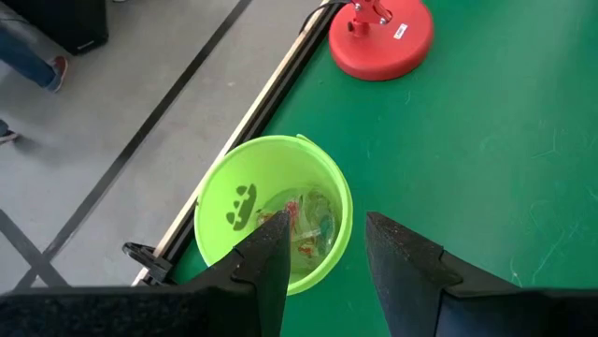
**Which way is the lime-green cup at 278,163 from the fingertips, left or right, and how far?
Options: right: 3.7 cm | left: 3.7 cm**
left: 3.7 cm

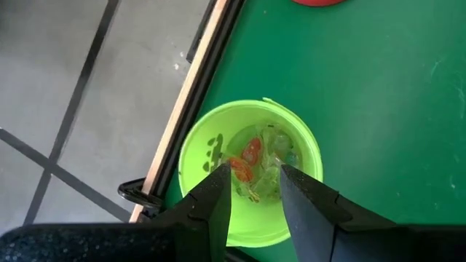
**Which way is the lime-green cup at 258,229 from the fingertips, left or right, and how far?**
right: 1.5 cm

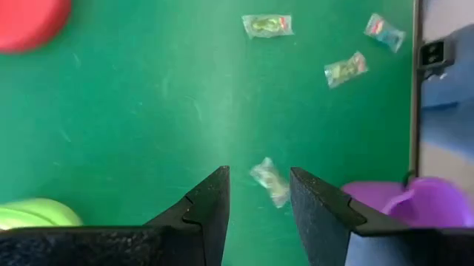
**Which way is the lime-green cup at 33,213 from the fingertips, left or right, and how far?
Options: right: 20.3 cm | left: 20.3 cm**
left: 20.3 cm

